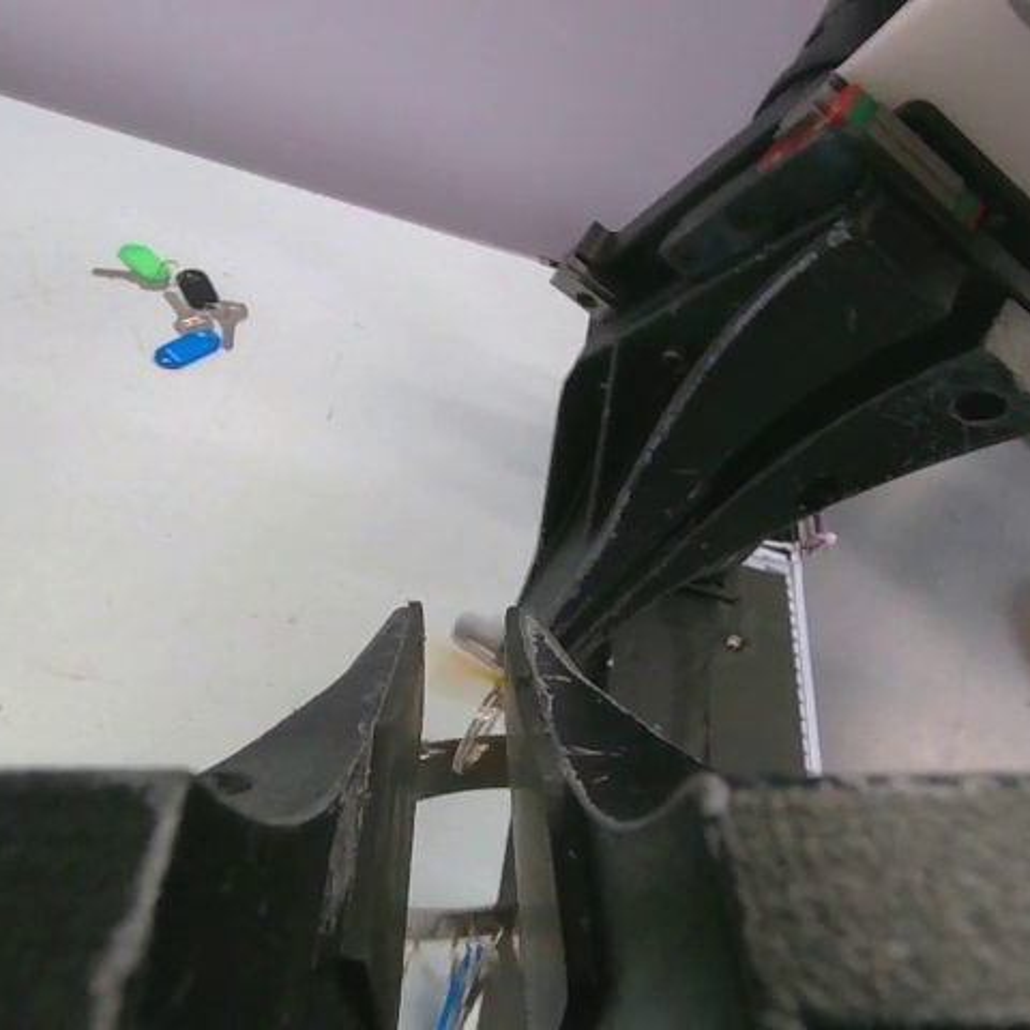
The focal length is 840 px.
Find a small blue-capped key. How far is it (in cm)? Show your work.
Location: (198, 344)
Opposite edges: (157, 364), (216, 334)
Apparent size = √((216 − 157)² + (364 − 334)²) = 66 px
Physical size ≈ 4.7 cm
Distance = focal length × physical size ÷ apparent size = 840 × 4.7 ÷ 66 = 59.8 cm
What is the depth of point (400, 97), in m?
0.742
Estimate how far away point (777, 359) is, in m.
0.152
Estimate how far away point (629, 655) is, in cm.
49.0
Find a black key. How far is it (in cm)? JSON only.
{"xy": [198, 295], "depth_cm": 61.0}
